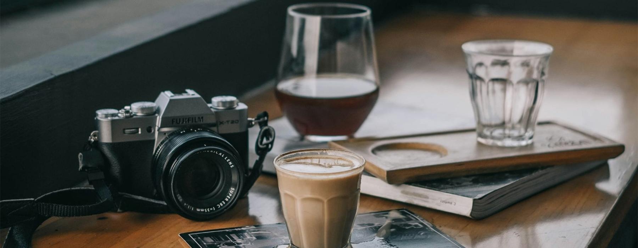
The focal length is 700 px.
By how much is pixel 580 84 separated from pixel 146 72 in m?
0.88

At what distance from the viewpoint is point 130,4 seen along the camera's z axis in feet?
4.80

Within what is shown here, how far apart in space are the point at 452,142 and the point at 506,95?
0.09 meters

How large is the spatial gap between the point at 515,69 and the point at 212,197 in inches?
16.4

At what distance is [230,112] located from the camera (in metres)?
0.81

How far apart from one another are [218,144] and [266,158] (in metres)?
0.15

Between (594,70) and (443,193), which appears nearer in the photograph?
(443,193)

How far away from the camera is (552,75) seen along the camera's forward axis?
58.5 inches

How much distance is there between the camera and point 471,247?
0.71m

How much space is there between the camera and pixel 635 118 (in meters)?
1.18

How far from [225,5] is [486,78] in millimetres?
559

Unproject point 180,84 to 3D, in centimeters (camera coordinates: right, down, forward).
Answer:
(-22, -6, 110)

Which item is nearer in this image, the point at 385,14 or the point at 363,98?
the point at 363,98

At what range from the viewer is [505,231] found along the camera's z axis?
29.2 inches

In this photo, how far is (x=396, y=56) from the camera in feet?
5.42

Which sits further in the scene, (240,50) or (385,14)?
(385,14)

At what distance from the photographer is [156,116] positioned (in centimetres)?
77

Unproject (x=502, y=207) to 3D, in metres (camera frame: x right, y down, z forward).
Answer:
(0.21, 0.10, 0.80)

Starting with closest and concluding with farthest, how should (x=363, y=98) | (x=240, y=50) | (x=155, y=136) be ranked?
(x=155, y=136)
(x=363, y=98)
(x=240, y=50)

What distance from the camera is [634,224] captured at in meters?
0.90

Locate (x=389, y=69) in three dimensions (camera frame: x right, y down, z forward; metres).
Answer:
(0.15, -0.12, 1.53)

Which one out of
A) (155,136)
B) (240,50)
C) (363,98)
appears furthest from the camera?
(240,50)

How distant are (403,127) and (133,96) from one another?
41cm
